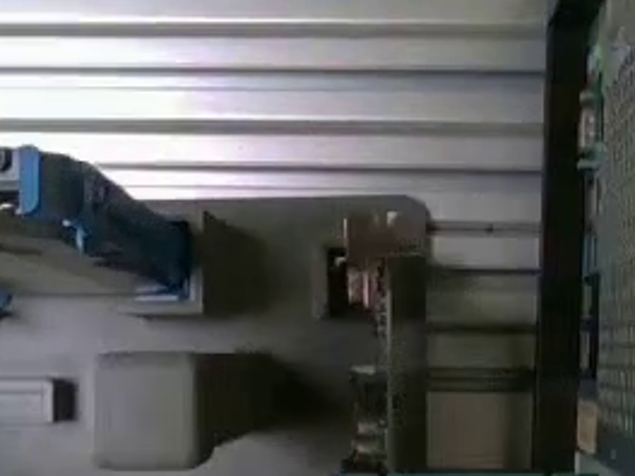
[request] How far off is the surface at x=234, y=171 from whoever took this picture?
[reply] 0.391 metres
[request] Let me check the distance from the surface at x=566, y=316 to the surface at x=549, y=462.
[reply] 0.055 metres
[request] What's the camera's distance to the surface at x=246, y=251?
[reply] 0.377 metres
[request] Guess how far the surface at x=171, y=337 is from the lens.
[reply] 0.376 metres
